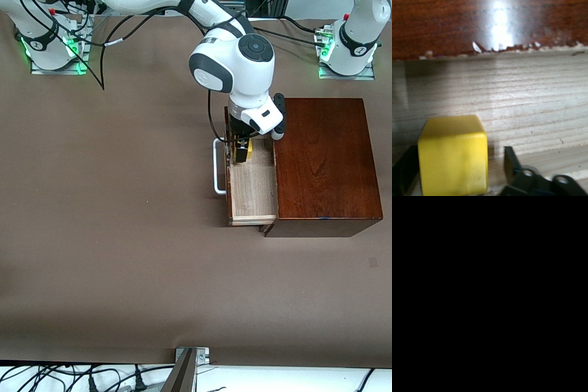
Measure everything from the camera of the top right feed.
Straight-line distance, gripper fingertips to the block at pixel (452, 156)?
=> About 4.3 cm.
